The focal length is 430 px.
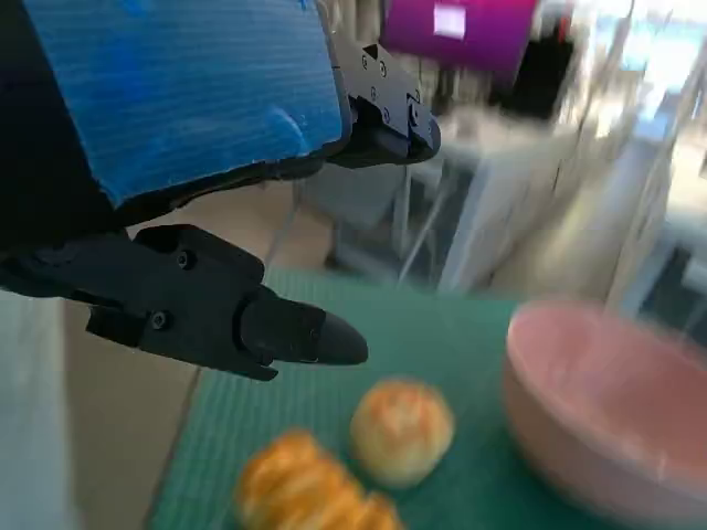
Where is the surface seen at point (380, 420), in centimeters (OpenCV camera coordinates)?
(2.0, 10.6, 30.2)

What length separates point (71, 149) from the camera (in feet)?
0.163

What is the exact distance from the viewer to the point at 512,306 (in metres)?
0.581

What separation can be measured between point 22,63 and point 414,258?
4.173 feet

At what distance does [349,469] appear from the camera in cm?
31.6

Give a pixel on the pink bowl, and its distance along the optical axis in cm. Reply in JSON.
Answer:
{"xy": [608, 407], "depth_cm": 41.0}

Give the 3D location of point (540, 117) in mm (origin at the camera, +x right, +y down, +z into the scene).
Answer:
(614, -489, 1401)

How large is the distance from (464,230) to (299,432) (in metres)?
0.948

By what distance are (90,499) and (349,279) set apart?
35.7 cm

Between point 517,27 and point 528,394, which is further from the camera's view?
point 517,27

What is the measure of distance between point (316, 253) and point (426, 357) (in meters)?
1.116

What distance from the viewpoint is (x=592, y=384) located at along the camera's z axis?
1.384 ft

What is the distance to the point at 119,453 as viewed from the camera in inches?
11.47

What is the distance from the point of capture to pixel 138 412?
1.058 ft

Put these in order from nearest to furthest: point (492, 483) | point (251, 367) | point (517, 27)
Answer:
1. point (251, 367)
2. point (492, 483)
3. point (517, 27)

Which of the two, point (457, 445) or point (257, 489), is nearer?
point (257, 489)

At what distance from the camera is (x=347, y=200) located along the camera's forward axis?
1.330 metres

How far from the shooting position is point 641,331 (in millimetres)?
409
